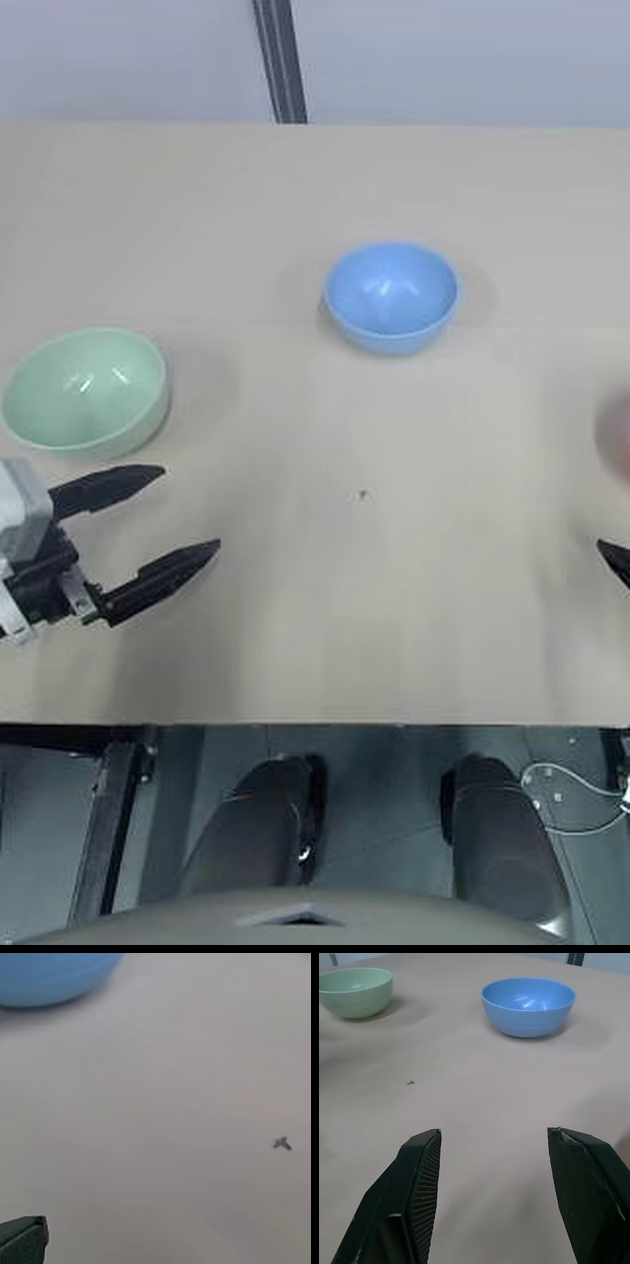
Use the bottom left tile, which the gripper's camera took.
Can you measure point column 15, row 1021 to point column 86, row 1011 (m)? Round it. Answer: Just about 0.04 m.
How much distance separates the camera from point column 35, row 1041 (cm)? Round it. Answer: 32 cm or so.
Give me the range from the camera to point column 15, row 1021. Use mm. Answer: The depth is 342 mm.
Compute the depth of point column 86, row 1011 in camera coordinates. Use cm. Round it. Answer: It's 34 cm away.
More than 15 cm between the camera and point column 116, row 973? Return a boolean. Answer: true
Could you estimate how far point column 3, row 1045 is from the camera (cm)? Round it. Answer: Maybe 32 cm.
